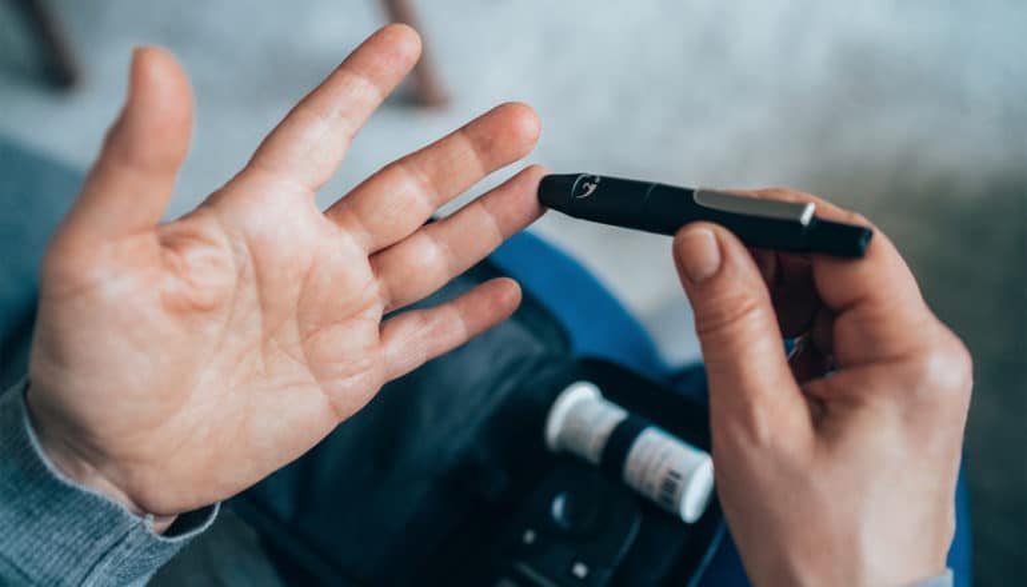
Question: How far does the test strip vial seen at (631, 450) lie from the point of view of this shot?
Answer: Roughly 0.443 m

Question: What is the true 3D distance from the black lancet pen seen at (702, 206) to the test strip vial seen at (631, 450)?
Answer: Roughly 0.111 m

Question: Quick sanity check: the black lancet pen seen at (702, 206) more than 0.8 m out from the camera? Answer yes or no.
Answer: No

